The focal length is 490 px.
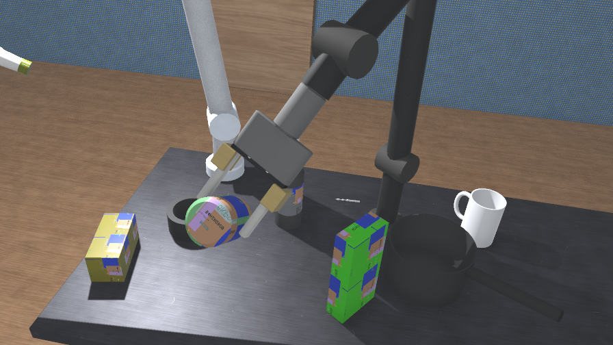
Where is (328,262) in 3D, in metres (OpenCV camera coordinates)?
(0.046, 0.187, 1.028)

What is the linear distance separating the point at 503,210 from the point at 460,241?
0.407 feet

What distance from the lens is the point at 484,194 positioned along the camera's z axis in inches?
43.21

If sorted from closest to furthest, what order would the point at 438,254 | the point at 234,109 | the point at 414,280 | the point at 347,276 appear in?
the point at 347,276 → the point at 414,280 → the point at 438,254 → the point at 234,109

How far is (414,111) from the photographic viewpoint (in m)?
0.924

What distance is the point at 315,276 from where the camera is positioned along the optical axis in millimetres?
993

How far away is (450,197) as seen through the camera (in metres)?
1.240

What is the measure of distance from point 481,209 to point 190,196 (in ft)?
2.077

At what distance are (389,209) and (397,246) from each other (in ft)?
0.264

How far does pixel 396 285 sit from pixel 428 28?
478mm

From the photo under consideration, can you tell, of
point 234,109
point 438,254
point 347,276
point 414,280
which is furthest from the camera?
point 234,109

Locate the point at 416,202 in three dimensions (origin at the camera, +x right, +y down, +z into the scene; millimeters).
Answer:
(270, 75, 1213)

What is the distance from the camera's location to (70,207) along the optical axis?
2306 millimetres

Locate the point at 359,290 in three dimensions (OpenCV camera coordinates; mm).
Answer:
(96, 213, 890)

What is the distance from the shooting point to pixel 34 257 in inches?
80.04

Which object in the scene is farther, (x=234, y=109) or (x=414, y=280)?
(x=234, y=109)

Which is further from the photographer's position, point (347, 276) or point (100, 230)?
point (100, 230)

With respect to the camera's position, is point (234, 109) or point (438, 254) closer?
point (438, 254)

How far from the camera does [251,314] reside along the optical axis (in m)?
0.907

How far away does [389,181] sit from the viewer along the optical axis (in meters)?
1.024

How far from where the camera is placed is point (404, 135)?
95.2 cm

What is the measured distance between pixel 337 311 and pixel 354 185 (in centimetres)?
42.9

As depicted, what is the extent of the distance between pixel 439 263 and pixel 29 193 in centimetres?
209.1
